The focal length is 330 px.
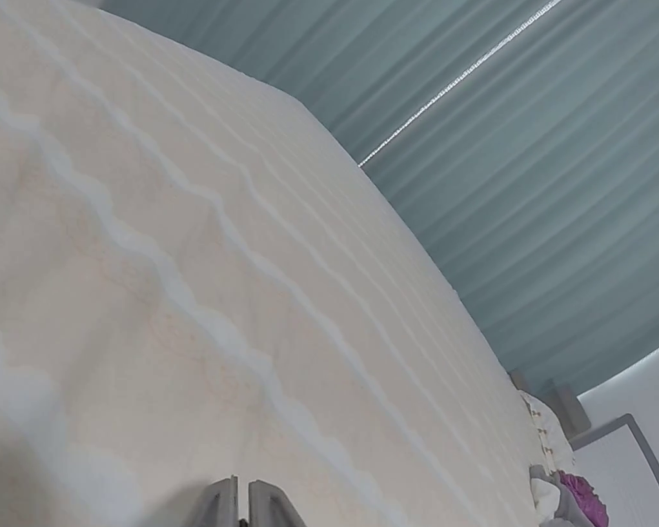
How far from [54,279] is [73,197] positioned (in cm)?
4.5

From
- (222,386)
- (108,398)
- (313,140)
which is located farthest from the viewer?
(313,140)

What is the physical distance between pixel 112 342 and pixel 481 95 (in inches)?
63.33

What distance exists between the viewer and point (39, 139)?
0.111 metres

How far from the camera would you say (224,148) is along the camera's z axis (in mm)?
280

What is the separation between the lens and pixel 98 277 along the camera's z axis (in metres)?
0.099

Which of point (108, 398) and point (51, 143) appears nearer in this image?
point (108, 398)

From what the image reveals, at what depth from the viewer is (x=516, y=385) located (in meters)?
1.691

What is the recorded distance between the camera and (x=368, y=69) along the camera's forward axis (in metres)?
1.373

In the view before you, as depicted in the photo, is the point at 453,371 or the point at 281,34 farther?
the point at 281,34

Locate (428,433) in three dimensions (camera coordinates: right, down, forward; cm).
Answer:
(8.8, 13.7, 26.0)

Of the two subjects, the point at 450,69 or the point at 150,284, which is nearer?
the point at 150,284

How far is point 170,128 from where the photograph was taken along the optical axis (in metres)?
0.222

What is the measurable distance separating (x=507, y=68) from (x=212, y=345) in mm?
1643

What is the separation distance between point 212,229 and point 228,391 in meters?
0.097

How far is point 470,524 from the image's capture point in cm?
23.1

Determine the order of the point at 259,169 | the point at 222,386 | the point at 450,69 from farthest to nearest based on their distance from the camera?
1. the point at 450,69
2. the point at 259,169
3. the point at 222,386

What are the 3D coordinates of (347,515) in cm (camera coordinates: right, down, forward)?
(1.4, 11.3, 12.8)

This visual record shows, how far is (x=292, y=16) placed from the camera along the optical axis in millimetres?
1333

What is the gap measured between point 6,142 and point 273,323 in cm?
15.3

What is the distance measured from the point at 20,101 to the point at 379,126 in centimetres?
146.2

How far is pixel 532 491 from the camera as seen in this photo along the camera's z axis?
1.738ft

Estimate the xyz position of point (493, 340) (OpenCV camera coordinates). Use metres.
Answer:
(0.843, 0.360, 1.650)
